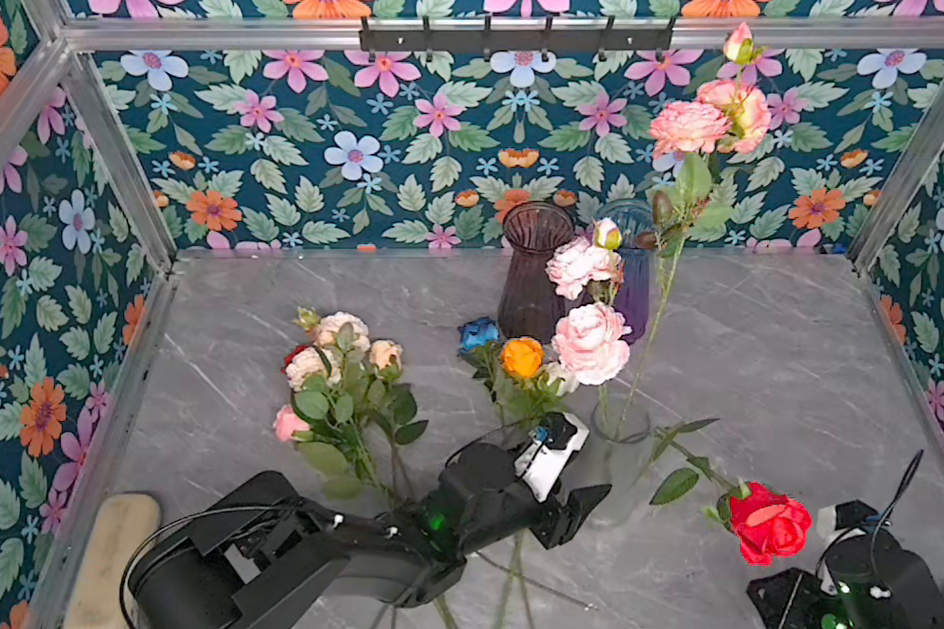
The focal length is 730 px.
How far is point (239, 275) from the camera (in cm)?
120.4
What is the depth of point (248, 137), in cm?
108.5
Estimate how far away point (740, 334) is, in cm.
112.4
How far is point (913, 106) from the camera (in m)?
1.05
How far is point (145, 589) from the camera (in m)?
0.49
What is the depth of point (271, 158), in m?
1.11
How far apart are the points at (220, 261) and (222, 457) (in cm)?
38.8
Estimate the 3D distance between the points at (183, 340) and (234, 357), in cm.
8.8
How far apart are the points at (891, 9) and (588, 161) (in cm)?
43.4
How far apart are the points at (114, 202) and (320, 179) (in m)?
0.32
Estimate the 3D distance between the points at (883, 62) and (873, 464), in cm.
54.4
